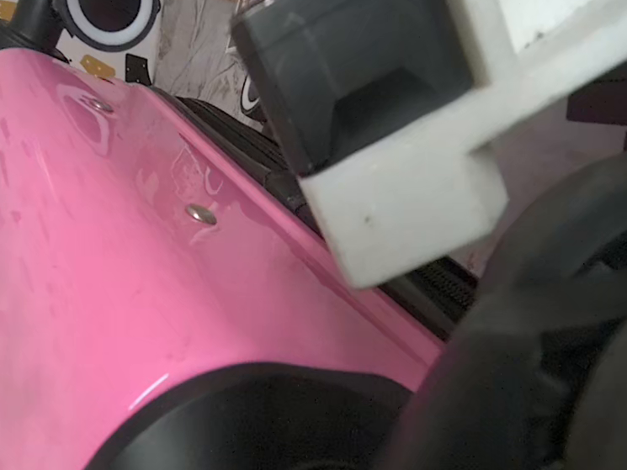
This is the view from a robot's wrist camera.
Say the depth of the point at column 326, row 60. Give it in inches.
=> 3.2in
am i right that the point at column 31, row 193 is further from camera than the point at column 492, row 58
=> Yes
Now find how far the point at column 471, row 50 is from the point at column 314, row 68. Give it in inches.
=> 0.8in
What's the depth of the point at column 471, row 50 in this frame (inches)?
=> 3.1in
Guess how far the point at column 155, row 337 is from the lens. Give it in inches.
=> 4.2in
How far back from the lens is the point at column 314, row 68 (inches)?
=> 3.2in
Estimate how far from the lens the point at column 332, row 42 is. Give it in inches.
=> 3.2in
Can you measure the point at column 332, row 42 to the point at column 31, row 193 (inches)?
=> 3.8in
